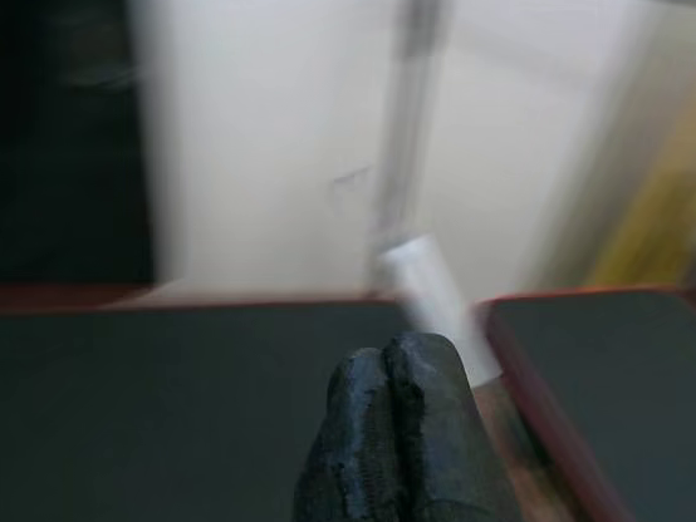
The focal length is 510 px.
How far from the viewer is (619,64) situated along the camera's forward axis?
33.40 inches

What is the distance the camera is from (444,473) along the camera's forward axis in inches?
2.45

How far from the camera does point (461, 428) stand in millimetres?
69

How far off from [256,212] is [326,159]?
123 millimetres

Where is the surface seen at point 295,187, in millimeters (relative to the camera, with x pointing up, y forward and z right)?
(105, 730, -74)

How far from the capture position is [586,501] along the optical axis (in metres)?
0.394

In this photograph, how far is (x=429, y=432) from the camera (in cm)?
6.8

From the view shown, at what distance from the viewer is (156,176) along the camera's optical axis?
58.6cm

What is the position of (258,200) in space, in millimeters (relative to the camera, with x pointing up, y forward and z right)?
(85, 716, -125)

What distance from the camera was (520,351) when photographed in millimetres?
502

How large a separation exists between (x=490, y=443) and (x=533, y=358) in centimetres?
45.9

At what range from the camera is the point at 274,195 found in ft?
2.375

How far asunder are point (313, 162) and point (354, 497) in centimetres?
67.9

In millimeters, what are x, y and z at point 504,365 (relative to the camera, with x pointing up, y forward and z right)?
(-105, 506, 158)

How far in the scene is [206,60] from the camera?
1.877 feet
